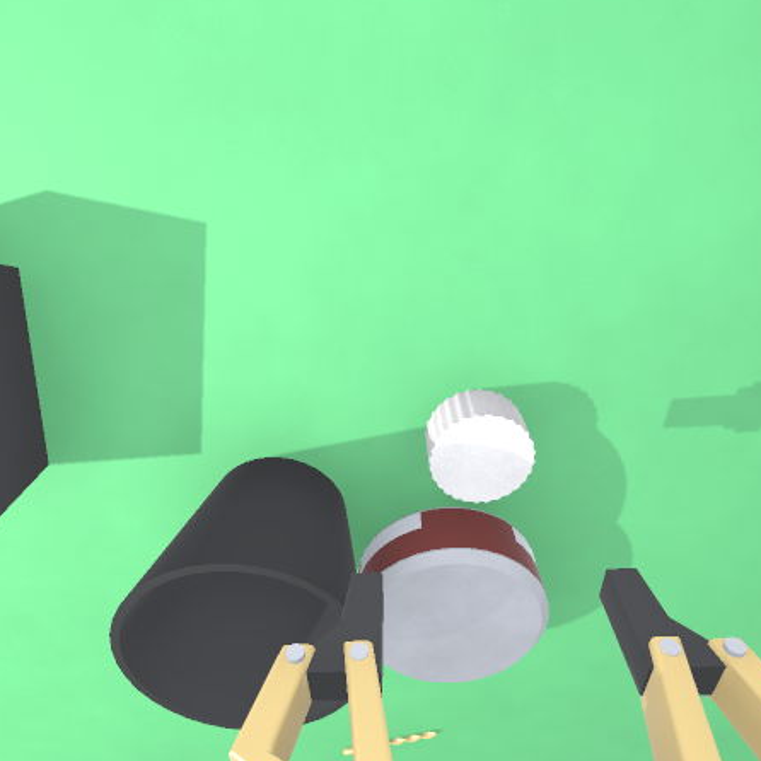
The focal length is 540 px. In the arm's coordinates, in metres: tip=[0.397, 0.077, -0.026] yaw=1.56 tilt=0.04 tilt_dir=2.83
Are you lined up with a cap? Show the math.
Cap: pixel (478, 446)
Spot straight below the gripper: (464, 462)
Offset right in the image ≈ 0.005 m
Offset up in the image ≈ 0.007 m
Image right, in the arm's axes = (cos(yaw), sin(yaw)) = (cos(1.56), sin(1.56)) = (0.011, 1.000)
Image up, in the arm's axes = (-sin(yaw), cos(yaw)) = (-1.000, 0.011)
Move = offset right × image right + offset up × image up = 0.005 × (0.011, 1.000) + 0.007 × (-1.000, 0.011) = (-0.007, 0.005) m
New position = tip + move = (0.397, 0.077) + (-0.007, 0.005) = (0.390, 0.082) m
Distance to move = √((-0.007)² + 0.005²) = 0.009 m
Lined up (within 0.02 m)? 0.009 < 0.02, so yes
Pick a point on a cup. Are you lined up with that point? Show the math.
Cup: pixel (238, 616)
Spot straight below the gripper: (464, 462)
Offset right in the image ≈ -0.095 m
Offset up in the image ≈ -0.067 m
Image right, in the arm's axes = (cos(yaw), sin(yaw)) = (cos(1.56), sin(1.56)) = (0.011, 1.000)
Image up, in the arm's axes = (-sin(yaw), cos(yaw)) = (-1.000, 0.011)
Move = offset right × image right + offset up × image up = -0.095 × (0.011, 1.000) + (-0.067) × (-1.000, 0.011) = (0.066, -0.096) m
New position = tip + move = (0.397, 0.077) + (0.066, -0.096) = (0.463, -0.019) m
Distance to move = √(0.066² + (-0.096)²) = 0.116 m
Lined up (within 0.02 m)? 0.116 ≥ 0.02, so no
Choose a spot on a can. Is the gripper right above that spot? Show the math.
Can: pixel (456, 594)
Spot straight below the gripper: (464, 462)
Offset right in the image ≈ -0.002 m
Offset up in the image ≈ -0.057 m
Image right, in the arm's axes = (cos(yaw), sin(yaw)) = (cos(1.56), sin(1.56)) = (0.011, 1.000)
Image up, in the arm's axes = (-sin(yaw), cos(yaw)) = (-1.000, 0.011)
Move = offset right × image right + offset up × image up = -0.002 × (0.011, 1.000) + (-0.057) × (-1.000, 0.011) = (0.057, -0.003) m
New position = tip + move = (0.397, 0.077) + (0.057, -0.003) = (0.454, 0.074) m
Distance to move = √(0.057² + (-0.003)²) = 0.057 m
Lined up (within 0.02 m)? 0.057 ≥ 0.02, so no
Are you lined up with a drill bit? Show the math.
Drill bit: pixel (400, 741)
Spot straight below the gripper: (464, 462)
Offset right in the image ≈ -0.029 m
Offset up in the image ≈ -0.222 m
Image right, in the arm's axes = (cos(yaw), sin(yaw)) = (cos(1.56), sin(1.56)) = (0.011, 1.000)
Image up, in the arm's axes = (-sin(yaw), cos(yaw)) = (-1.000, 0.011)
Move = offset right × image right + offset up × image up = -0.029 × (0.011, 1.000) + (-0.222) × (-1.000, 0.011) = (0.222, -0.031) m
New position = tip + move = (0.397, 0.077) + (0.222, -0.031) = (0.619, 0.046) m
Distance to move = √(0.222² + (-0.031)²) = 0.224 m
Lined up (within 0.02 m)? 0.224 ≥ 0.02, so no
